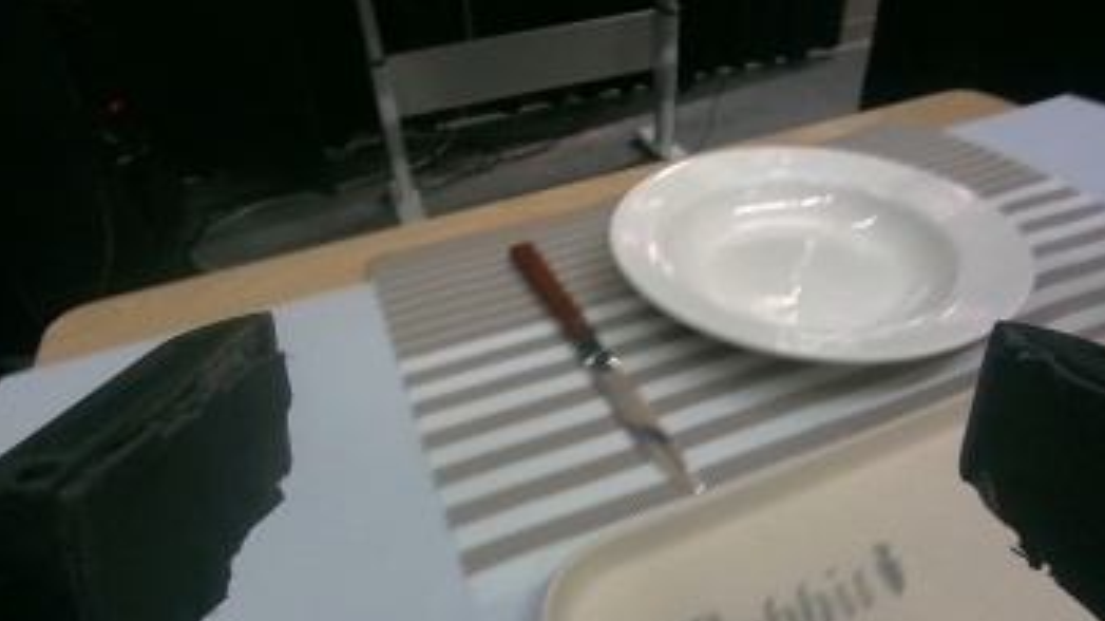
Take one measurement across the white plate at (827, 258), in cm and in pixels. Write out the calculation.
Real span ≈ 20.5 cm
Opposite edges: (615, 256), (1030, 256)
Span in the image = 1030 − 615 = 415 px
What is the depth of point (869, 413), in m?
0.307
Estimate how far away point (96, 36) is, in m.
1.618
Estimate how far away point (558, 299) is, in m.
0.376
